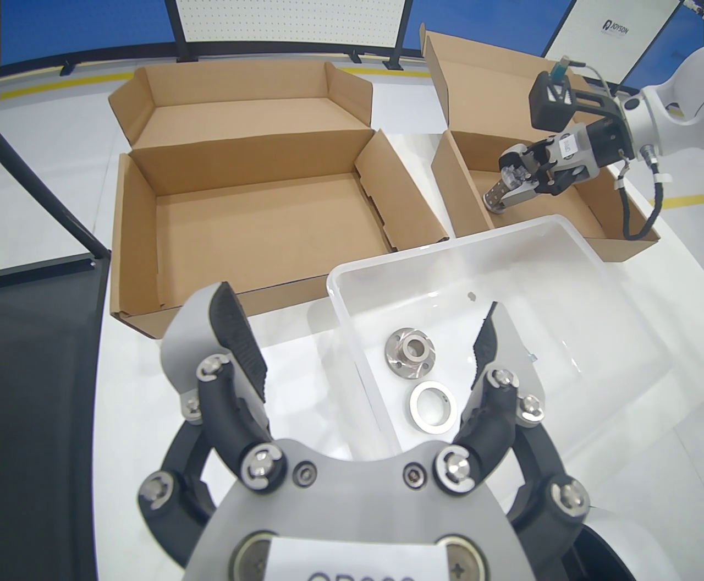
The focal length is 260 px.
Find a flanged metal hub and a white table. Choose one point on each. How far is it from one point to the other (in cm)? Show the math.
Flanged metal hub: pixel (410, 352), depth ≈ 29.6 cm
White table: pixel (307, 340), depth ≈ 29.6 cm
Gap across the image ≈ 11.7 cm
Depth gap = 29.6 - 29.6 = 0.0 cm
Total distance = √(gap across the image² + depth gap²) = √(11.7² + 0.0²) = 11.7 cm
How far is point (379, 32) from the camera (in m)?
1.537
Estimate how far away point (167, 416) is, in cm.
24.4
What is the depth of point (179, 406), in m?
0.250
